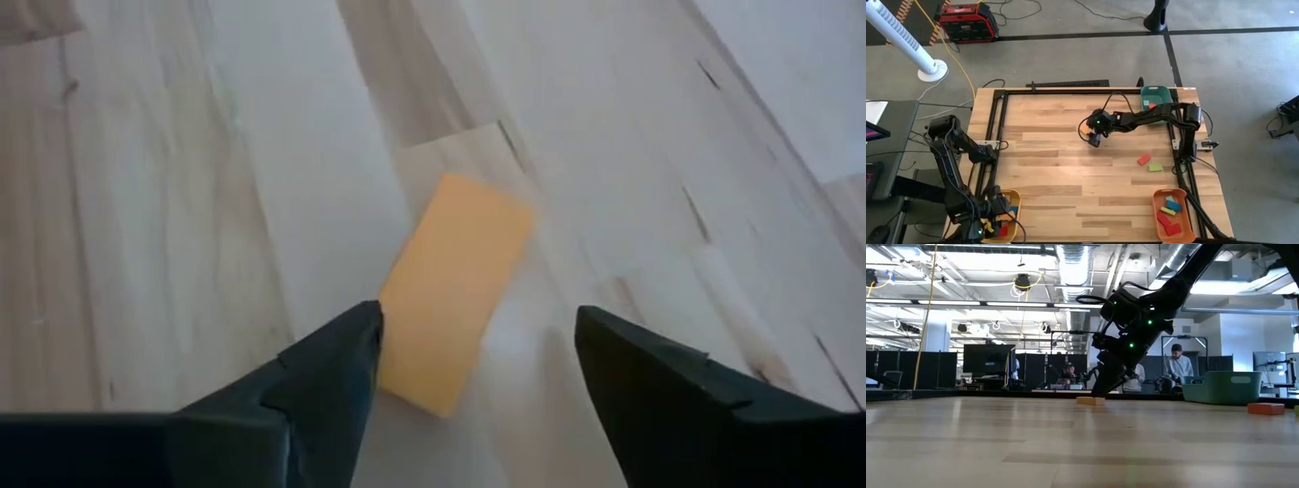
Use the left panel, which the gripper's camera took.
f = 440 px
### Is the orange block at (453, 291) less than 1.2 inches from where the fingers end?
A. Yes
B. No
A

